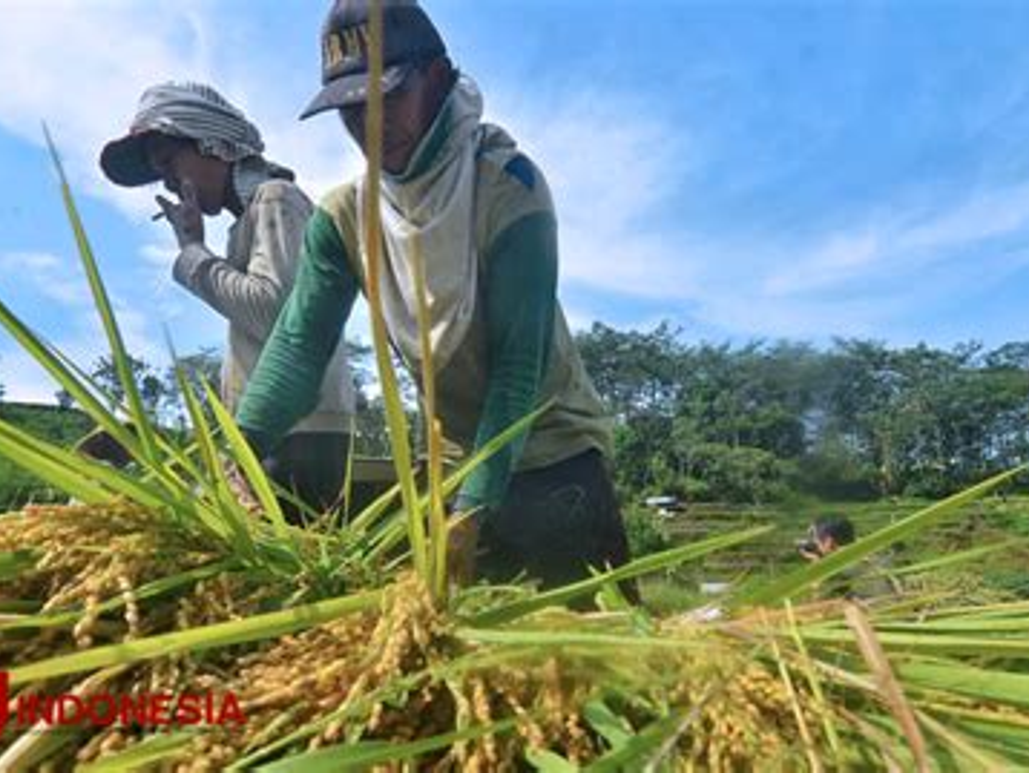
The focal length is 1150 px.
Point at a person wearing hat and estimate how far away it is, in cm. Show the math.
Location: (248, 262)
Edge pixels: (162, 84), (334, 498)
Apparent size = sqrt((334 - 162)^2 + (498 - 84)^2) = 448 px
Actual size ≈ 87.2 cm
Depth = focal length * actual size / apparent size = 1150 * 87.2 / 448 = 223.8 cm
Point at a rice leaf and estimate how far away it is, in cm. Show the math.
Location: (377, 751)
Edge pixels: (257, 768), (513, 725)
Apparent size = sqrt((513 - 257)^2 + (768 - 725)^2) = 260 px
Actual size ≈ 18.8 cm
Depth = focal length * actual size / apparent size = 1150 * 18.8 / 260 = 83.2 cm
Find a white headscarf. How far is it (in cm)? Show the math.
Location: (435, 234)
Edge pixels: (415, 360), (461, 76)
Apparent size = sqrt((461 - 415)^2 + (360 - 76)^2) = 288 px
Actual size ≈ 44.2 cm
Depth = focal length * actual size / apparent size = 1150 * 44.2 / 288 = 176.5 cm
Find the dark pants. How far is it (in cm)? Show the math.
Location: (556, 527)
Edge pixels: (478, 558), (616, 501)
Apparent size = sqrt((616 - 478)^2 + (558 - 501)^2) = 149 px
Actual size ≈ 25.0 cm
Depth = focal length * actual size / apparent size = 1150 * 25.0 / 149 = 193.0 cm
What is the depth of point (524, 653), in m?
0.887
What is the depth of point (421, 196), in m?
1.782
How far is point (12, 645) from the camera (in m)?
0.939
